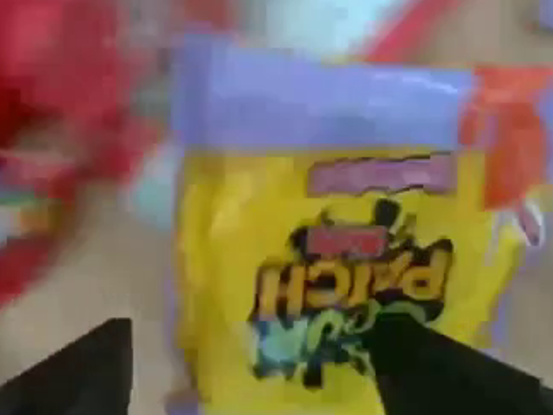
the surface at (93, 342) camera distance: 8.4 centimetres.
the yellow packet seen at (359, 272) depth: 10.2 centimetres.
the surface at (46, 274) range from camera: 11.6 centimetres.
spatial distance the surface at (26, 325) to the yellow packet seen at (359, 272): 7.4 centimetres.
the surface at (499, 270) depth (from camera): 10.2 centimetres.
